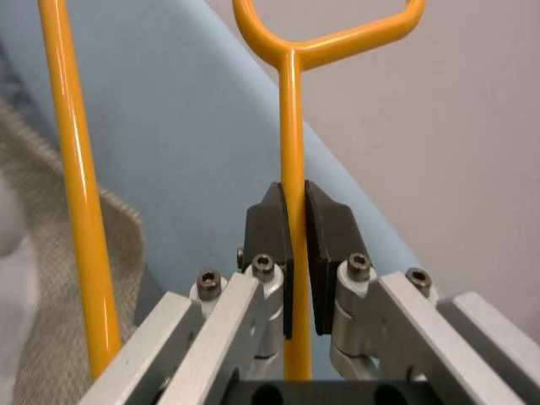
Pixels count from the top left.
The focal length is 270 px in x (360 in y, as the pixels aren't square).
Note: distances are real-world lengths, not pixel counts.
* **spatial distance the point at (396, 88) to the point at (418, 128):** 76 millimetres
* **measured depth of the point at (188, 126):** 528 millimetres
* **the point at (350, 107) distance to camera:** 583 millimetres
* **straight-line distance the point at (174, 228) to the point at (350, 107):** 411 millimetres
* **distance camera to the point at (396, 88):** 554 millimetres
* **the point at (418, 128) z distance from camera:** 545 millimetres
